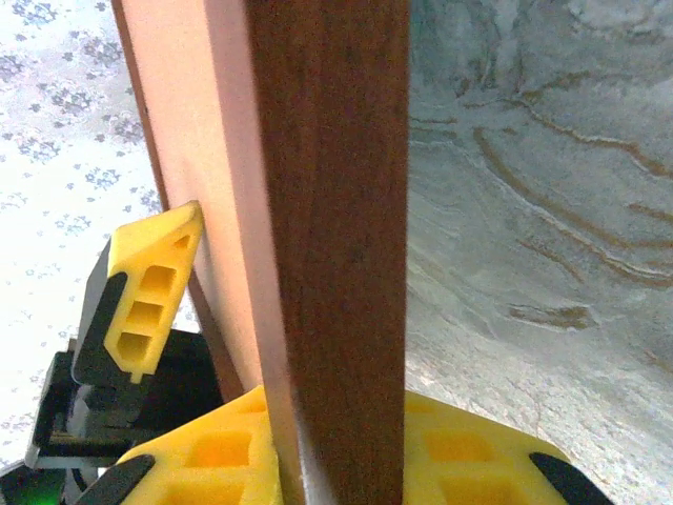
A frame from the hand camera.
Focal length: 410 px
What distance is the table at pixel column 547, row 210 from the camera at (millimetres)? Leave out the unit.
92

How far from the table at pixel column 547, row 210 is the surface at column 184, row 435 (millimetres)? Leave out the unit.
87

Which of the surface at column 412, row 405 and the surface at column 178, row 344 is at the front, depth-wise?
surface at column 412, row 405

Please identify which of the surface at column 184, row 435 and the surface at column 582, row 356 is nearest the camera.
surface at column 184, row 435

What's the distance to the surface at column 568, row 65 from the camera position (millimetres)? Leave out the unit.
77

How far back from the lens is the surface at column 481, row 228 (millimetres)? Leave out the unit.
112

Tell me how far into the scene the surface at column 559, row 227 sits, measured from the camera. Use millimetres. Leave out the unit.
91

